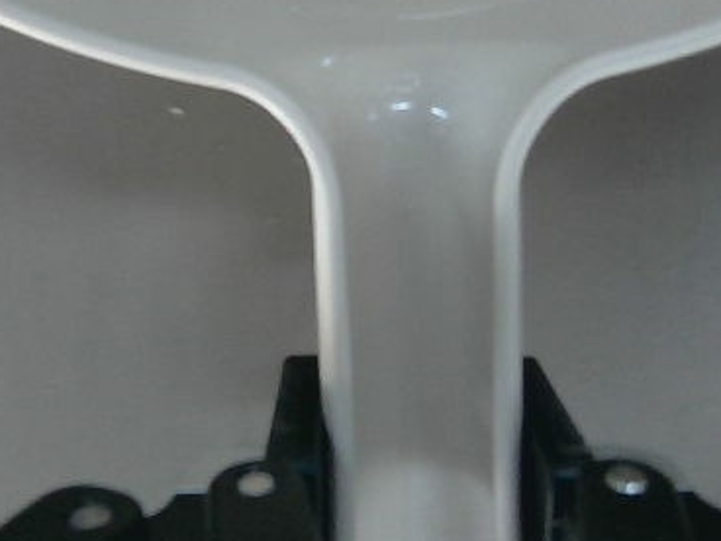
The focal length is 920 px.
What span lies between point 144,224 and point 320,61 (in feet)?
0.316

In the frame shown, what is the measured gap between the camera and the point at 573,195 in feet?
0.758

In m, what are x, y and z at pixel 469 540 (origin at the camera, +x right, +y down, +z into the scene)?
(0.016, 0.041, 0.142)

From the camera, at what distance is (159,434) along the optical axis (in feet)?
0.809

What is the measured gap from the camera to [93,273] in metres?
0.231

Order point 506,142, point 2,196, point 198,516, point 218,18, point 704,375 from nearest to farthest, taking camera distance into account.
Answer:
point 198,516
point 506,142
point 218,18
point 2,196
point 704,375

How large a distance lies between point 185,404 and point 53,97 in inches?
3.39

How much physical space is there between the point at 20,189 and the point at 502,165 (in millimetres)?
136

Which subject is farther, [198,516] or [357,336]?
[357,336]

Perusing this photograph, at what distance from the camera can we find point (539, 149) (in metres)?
0.227

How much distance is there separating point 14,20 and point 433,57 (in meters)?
0.065

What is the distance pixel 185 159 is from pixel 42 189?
0.036m

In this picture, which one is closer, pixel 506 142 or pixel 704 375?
pixel 506 142

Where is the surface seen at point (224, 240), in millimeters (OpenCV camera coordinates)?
(-34, -8, 229)

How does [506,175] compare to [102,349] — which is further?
[102,349]

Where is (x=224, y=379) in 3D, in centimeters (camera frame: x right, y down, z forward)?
(-3.6, 2.8, 24.2)

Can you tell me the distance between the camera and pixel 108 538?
0.325 feet

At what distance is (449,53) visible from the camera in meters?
0.146

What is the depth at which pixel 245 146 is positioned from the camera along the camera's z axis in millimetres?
220

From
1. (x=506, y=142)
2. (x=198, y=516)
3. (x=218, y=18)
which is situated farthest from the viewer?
(x=218, y=18)

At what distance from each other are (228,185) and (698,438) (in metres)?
0.144

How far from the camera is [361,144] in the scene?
14.3 cm

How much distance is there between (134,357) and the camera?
239 mm
